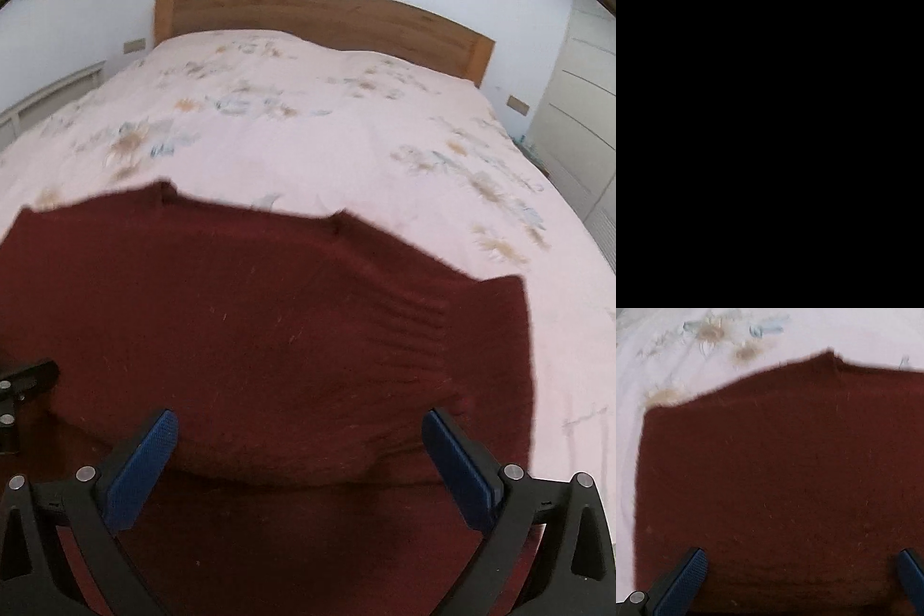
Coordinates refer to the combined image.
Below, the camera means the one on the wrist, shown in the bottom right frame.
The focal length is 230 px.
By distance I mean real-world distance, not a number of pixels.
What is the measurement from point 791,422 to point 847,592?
0.386 ft

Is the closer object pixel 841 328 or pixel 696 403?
pixel 696 403

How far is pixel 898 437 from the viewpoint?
142mm

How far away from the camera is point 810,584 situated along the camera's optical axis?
4.30 inches

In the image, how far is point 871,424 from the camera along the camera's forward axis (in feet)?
0.488

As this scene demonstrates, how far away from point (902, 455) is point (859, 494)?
0.146 feet

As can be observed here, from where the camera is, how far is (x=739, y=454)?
0.505 feet

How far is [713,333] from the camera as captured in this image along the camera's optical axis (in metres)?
0.312

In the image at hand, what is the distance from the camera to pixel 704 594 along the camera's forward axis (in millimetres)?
114

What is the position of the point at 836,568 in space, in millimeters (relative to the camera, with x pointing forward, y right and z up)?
(111, 36, -59)

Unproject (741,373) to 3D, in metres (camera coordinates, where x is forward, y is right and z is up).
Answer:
(0.234, -0.033, 0.098)

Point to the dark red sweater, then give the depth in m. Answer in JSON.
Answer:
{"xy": [835, 474], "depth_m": 0.137}

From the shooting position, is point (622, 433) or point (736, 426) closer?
point (736, 426)

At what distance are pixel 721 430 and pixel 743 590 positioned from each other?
112 millimetres

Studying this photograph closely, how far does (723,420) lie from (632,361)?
318 millimetres

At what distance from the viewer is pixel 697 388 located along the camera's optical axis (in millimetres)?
234

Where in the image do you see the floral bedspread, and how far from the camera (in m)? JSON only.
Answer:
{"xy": [761, 310], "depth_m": 0.339}

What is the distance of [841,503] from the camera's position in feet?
0.422

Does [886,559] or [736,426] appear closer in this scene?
[886,559]
